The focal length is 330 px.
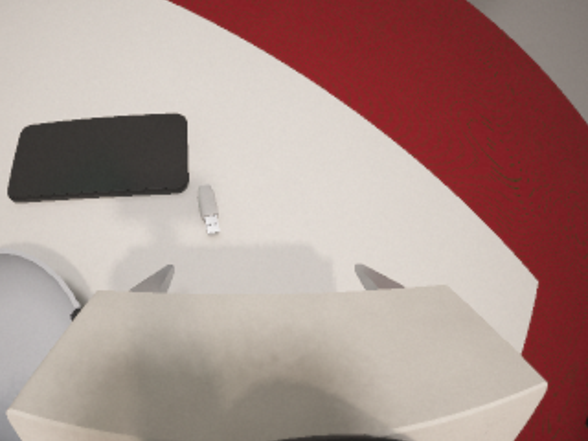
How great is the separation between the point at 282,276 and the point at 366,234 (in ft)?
0.256

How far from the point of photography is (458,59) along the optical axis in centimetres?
226.9

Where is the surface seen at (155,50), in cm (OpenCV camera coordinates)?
(-12.7, -16.3, 26.3)

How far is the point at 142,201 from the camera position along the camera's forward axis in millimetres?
211

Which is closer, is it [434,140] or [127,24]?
[127,24]

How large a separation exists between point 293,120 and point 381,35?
221.6 centimetres

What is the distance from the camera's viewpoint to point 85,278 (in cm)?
18.1

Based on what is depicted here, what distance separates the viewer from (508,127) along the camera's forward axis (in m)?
2.133

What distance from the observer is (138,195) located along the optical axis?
8.28 inches

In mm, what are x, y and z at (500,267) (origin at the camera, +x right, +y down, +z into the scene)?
(216, 47, 293)

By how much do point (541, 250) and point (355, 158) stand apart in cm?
221.2

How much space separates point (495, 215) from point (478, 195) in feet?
0.539

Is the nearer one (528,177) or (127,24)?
(127,24)

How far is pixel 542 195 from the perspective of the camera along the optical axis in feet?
6.543

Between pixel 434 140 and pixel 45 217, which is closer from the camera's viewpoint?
pixel 45 217

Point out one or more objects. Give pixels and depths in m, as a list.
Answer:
- phone (101, 158): 0.204 m
- plug (208, 208): 0.213 m

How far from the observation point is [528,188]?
1944 mm

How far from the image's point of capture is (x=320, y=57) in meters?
1.719
